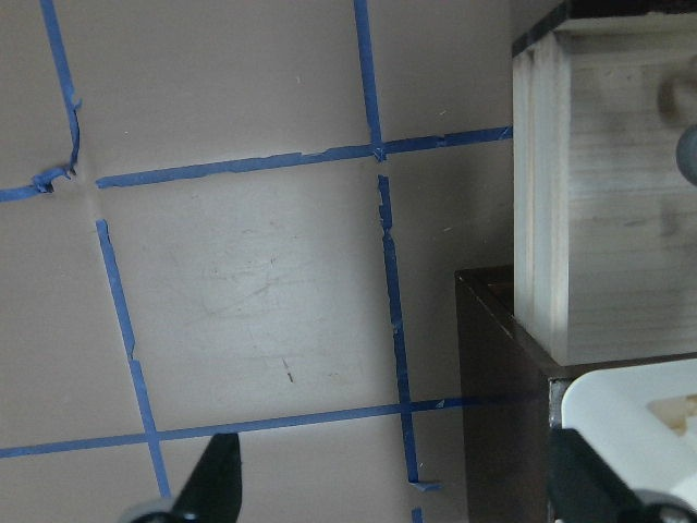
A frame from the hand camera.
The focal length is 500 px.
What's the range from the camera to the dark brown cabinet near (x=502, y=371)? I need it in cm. approximately 32.3 cm
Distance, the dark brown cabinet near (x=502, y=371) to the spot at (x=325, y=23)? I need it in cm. approximately 29.1 cm
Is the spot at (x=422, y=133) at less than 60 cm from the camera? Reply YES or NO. YES
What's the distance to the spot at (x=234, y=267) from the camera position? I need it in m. approximately 0.440 m
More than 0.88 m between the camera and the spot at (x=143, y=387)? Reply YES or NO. NO
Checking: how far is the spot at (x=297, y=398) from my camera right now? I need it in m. approximately 0.470 m
